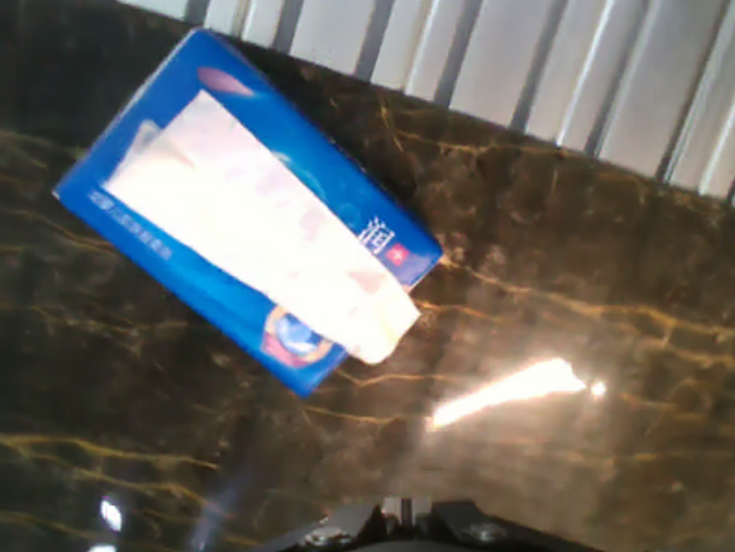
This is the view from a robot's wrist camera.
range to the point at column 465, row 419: 43.1 centimetres.
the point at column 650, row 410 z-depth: 43.6 centimetres.
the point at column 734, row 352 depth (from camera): 43.1 centimetres.
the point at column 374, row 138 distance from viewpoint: 39.8 centimetres.
